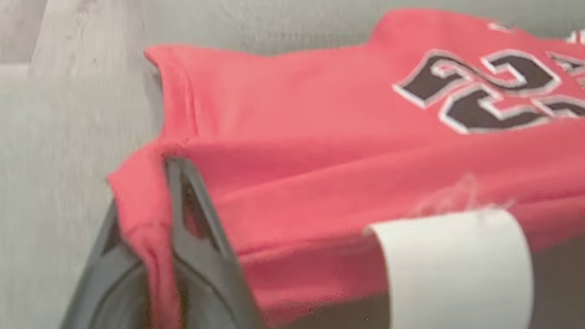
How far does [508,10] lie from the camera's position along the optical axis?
560 mm

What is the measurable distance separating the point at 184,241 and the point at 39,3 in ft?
4.750

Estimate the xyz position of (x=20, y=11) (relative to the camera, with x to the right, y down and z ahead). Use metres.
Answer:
(-0.703, -0.405, 1.237)

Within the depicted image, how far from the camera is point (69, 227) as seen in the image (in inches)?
7.06

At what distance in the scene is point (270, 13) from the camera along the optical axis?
0.500m

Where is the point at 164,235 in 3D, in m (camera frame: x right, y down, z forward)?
(-0.020, 0.011, 0.082)

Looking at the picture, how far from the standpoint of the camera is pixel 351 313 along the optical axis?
0.176m

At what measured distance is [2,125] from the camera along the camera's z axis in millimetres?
230

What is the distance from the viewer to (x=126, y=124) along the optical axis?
0.242 metres

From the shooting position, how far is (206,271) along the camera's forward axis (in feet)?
0.239

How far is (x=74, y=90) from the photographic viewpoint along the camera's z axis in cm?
27.0

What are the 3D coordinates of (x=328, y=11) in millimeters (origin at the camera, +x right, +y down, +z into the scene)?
(33, -143, 503)

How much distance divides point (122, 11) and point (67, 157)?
1.225 meters

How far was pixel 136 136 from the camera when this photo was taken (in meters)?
0.234
